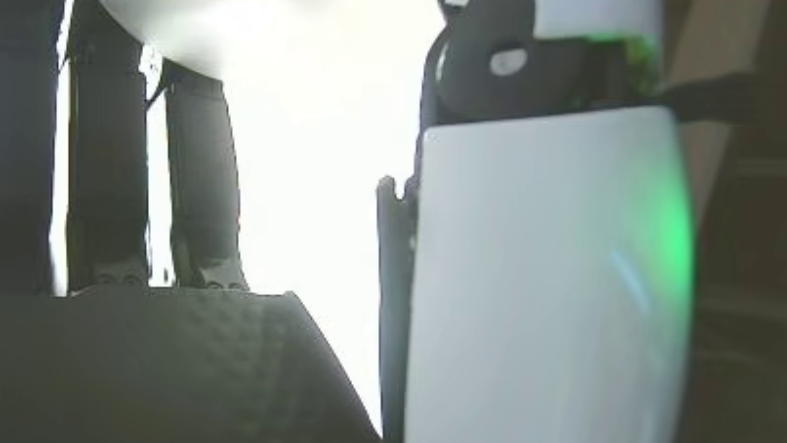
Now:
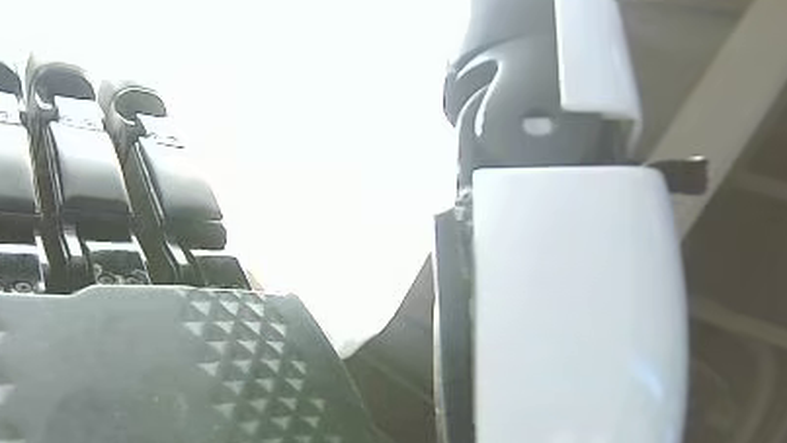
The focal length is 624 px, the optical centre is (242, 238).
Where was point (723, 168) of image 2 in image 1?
[720, 159]
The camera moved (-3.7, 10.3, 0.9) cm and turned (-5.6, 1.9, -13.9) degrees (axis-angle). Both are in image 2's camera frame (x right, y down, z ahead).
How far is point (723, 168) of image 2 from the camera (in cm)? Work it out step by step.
In image 1: (720, 159)
Lens distortion: too large to triangulate
Estimated depth ≈ 132.8 cm
